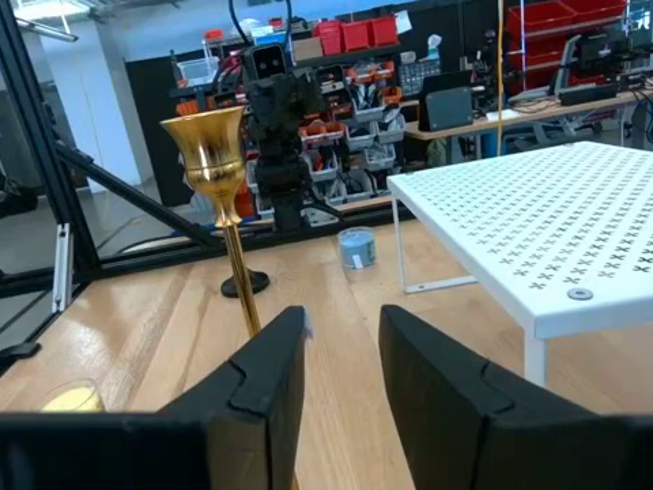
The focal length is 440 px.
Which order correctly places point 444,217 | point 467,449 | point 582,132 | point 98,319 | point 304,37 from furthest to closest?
point 582,132
point 304,37
point 98,319
point 444,217
point 467,449

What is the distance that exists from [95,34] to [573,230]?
5.259 metres

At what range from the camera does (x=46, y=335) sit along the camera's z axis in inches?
22.39

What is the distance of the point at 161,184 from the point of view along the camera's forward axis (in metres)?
4.530

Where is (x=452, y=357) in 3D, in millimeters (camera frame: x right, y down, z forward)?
(22, 19, 77)

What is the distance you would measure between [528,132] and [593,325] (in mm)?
3558

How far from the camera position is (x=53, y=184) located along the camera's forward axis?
686mm

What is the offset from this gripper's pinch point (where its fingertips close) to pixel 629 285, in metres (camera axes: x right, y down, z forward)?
(0.128, -0.002, 0.089)

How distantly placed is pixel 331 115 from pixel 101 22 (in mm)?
3434

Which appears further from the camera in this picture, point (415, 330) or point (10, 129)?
point (10, 129)

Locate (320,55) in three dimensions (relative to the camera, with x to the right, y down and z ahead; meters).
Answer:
(-0.036, -0.972, 2.259)

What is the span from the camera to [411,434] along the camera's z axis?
0.278ft

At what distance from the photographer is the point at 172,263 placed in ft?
2.472

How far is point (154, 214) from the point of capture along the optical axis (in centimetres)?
72.6

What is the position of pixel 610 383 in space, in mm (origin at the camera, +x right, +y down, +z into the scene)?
(210, 103, 337)

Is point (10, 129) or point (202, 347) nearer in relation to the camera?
point (202, 347)

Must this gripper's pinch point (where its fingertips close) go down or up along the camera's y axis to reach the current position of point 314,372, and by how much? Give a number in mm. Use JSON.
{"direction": "down", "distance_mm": 98}

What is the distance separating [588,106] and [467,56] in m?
2.674

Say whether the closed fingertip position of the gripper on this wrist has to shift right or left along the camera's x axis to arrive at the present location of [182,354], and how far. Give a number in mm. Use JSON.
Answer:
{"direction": "left", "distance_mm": 161}

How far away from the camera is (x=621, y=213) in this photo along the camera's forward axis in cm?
28.2

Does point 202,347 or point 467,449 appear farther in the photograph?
point 202,347

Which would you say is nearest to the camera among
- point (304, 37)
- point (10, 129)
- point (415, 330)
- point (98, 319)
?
point (415, 330)

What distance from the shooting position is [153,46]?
14.545ft

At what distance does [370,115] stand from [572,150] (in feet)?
6.316

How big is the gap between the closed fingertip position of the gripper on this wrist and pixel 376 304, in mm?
402

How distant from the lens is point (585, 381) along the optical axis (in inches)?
13.46

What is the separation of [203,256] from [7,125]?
184.05 inches
